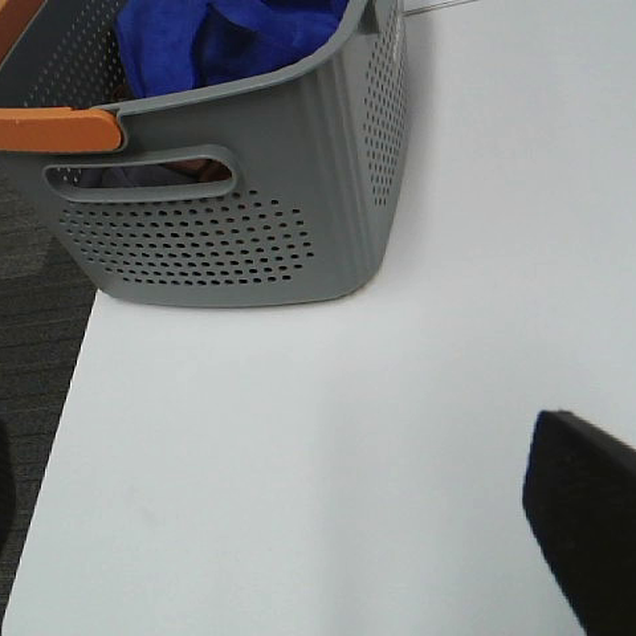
1. Quick sanity check: is the grey perforated basket located at 244,225 closer than 170 millimeters to the end effector tips? Return a boolean.
false
